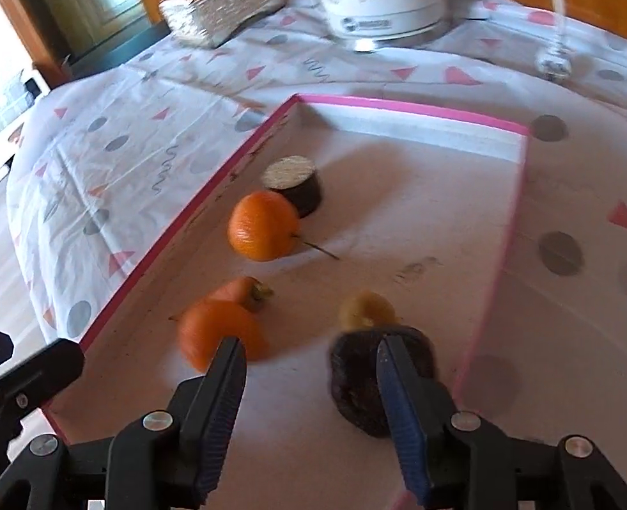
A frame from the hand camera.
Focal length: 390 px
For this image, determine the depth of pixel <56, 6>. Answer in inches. Around 107.1 in
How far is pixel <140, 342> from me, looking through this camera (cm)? Around 22.6 cm
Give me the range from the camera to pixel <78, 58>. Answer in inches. Around 125.8 in
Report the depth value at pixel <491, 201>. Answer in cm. Around 22.5 cm
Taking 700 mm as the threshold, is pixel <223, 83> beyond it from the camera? No
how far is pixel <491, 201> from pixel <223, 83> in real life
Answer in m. Around 0.345 m
